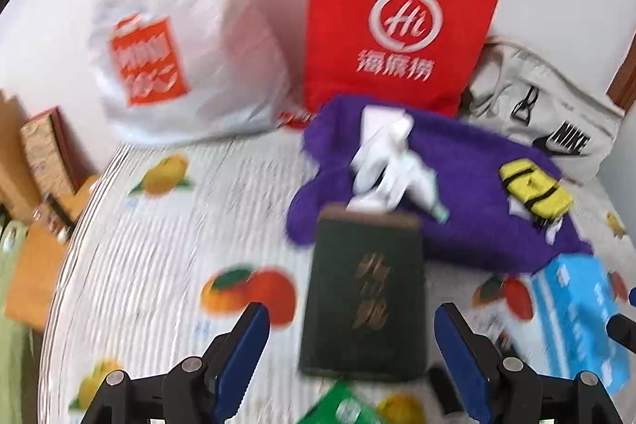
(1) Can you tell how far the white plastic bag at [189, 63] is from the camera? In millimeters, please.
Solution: 198 millimeters
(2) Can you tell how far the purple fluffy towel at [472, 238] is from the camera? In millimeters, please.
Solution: 246 millimeters
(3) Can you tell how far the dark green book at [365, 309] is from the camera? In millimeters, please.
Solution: 169 millimeters
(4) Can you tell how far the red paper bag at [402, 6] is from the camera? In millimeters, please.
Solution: 246 millimeters
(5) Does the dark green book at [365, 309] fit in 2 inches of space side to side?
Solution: no
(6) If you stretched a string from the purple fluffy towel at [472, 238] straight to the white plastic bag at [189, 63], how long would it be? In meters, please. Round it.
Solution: 0.31 meters
